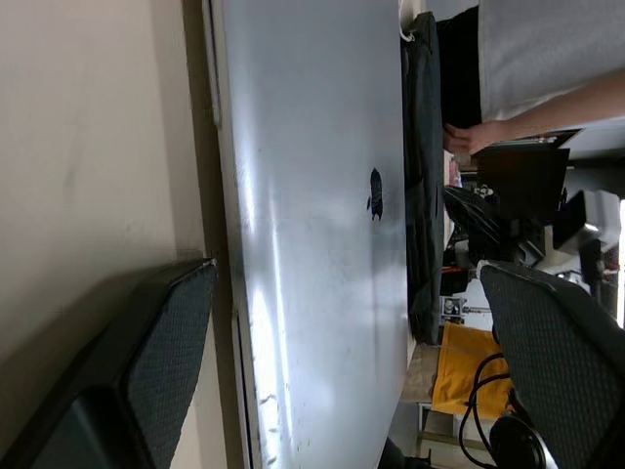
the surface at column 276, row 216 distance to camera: 4.0 in
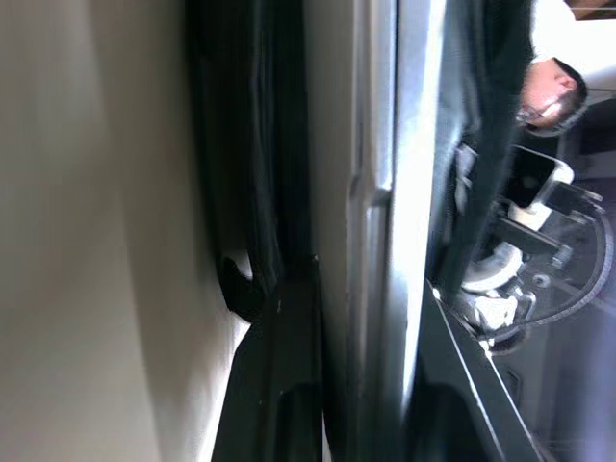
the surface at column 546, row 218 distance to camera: 10.2 in
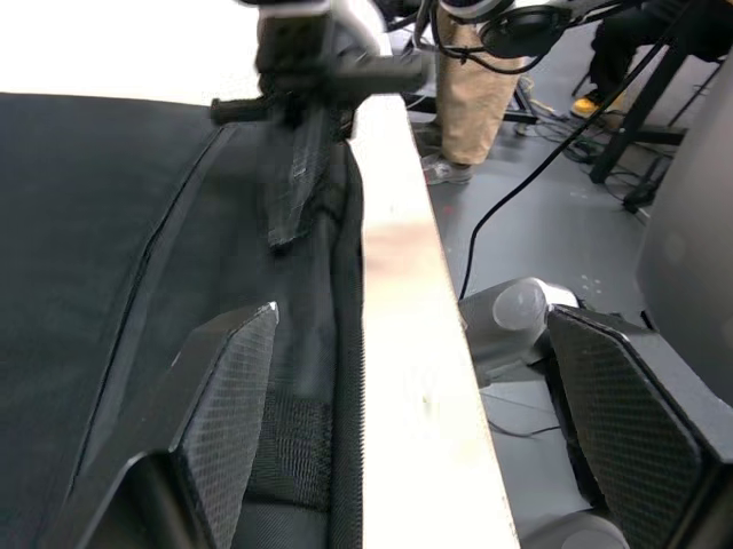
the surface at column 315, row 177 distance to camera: 8.7 in
